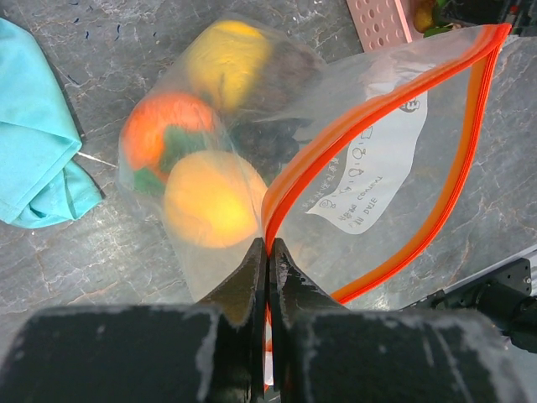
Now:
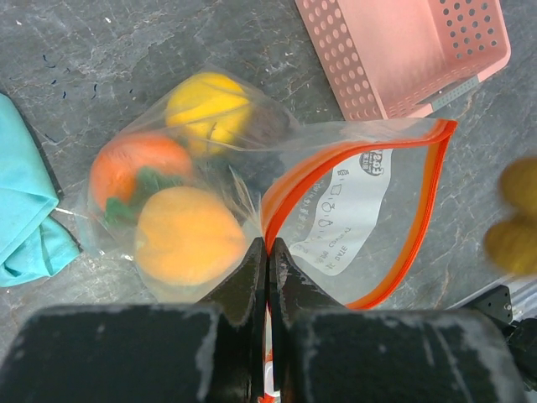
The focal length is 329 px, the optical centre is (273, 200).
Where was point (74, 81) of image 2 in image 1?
[97, 21]
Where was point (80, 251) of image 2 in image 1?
[103, 197]
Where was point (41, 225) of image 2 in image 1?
[64, 168]
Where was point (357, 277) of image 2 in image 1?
[376, 240]
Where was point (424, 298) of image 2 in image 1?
[442, 266]
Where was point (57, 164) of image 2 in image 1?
[80, 108]
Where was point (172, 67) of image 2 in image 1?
[197, 10]
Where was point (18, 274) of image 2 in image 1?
[43, 215]
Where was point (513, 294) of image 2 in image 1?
[533, 268]
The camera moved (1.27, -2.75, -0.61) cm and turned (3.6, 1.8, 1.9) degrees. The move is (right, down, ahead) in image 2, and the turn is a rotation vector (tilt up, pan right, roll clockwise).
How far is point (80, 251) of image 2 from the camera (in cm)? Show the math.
Match in image 1: (103, 197)
Lens distortion: small
Without the rotation = (103, 197) rotated by (-3.6, -1.8, -1.9) degrees = (90, 224)
Parallax in y = 224 - 251 = -27 px
Pixels from centre = 224 - 200 = 24 px
Depth = (focal length · move down - pixels from centre · move ahead) / parallax = (329 · (-2.75) - 24 · (-0.61)) / (-27) = (-904.75 - (-14.64)) / (-27) = -890.11 / (-27) = 33.0 cm
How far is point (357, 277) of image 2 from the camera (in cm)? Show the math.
Match in image 1: (376, 240)
Lens distortion: small
Without the rotation = (376, 240) rotated by (-3.6, -1.8, -1.9) degrees = (367, 257)
Parallax in y = 257 - 277 = -20 px
Pixels from centre = 257 - 200 = 57 px
Depth = (focal length · move down - pixels from centre · move ahead) / parallax = (329 · (-2.75) - 57 · (-0.61)) / (-20) = (-904.75 - (-34.77)) / (-20) = -869.98 / (-20) = 43.5 cm
